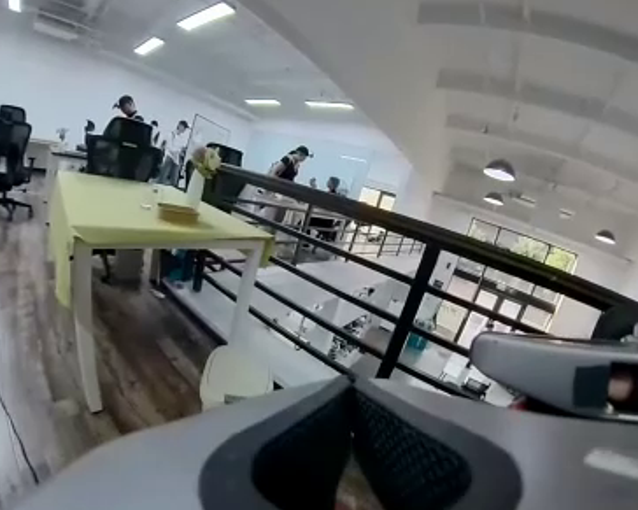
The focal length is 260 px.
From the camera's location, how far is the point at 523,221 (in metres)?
5.479

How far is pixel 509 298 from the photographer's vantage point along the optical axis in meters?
6.264

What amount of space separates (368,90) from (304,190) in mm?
2181

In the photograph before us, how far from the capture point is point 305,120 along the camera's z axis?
5.940 metres

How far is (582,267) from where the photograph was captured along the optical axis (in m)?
4.885

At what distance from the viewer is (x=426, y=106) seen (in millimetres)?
3740

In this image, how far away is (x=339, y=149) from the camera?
18.368ft

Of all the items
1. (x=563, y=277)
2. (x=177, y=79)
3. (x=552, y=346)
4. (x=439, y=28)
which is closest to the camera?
(x=552, y=346)

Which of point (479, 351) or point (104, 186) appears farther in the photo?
point (104, 186)

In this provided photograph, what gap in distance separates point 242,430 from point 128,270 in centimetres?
225.9

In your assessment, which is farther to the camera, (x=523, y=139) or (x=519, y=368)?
(x=523, y=139)

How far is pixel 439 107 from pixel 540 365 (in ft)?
17.023

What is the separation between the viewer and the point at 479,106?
3.669 m

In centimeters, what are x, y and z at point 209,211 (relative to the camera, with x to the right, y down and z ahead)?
(-58.5, -23.1, 136.0)

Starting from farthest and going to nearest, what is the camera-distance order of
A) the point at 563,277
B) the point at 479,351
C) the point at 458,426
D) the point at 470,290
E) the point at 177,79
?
the point at 470,290 > the point at 177,79 > the point at 563,277 > the point at 479,351 > the point at 458,426

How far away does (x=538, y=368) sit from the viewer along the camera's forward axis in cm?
10.0

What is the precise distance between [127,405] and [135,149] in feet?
5.025

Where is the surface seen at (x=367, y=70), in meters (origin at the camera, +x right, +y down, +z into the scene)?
(0.479, -1.950, 2.421)

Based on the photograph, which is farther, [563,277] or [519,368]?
[563,277]

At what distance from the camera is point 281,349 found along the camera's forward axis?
58.04 inches

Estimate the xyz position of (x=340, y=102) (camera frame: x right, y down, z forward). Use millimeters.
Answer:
(396, -3028, 4787)

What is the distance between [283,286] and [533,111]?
4.566 meters

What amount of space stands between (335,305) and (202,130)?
3.552m
